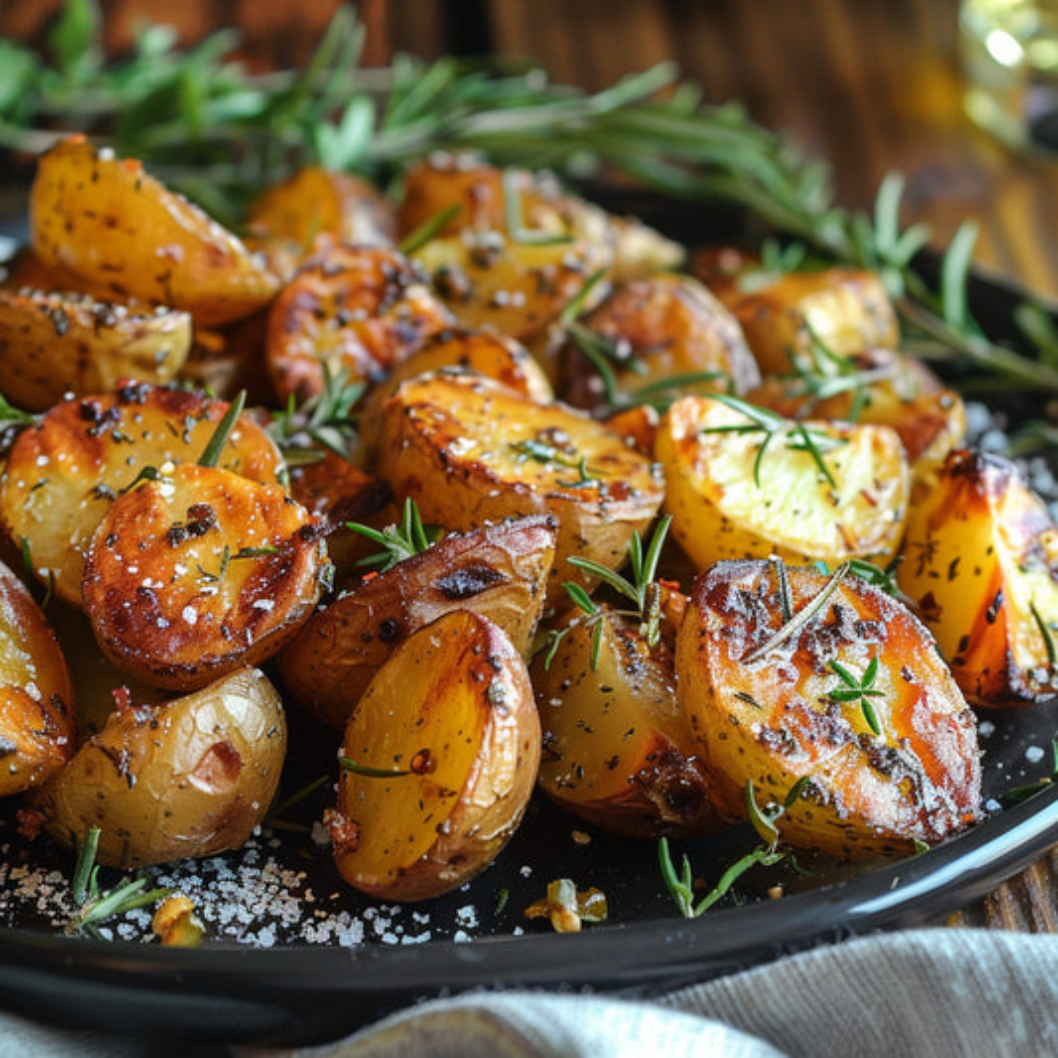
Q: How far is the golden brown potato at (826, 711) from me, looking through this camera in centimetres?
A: 32.0
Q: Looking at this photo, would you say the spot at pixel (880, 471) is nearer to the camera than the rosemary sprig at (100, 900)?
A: no
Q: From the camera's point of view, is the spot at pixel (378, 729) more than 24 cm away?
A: yes
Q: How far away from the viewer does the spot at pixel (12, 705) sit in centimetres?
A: 31.7
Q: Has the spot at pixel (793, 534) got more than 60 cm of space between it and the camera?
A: no
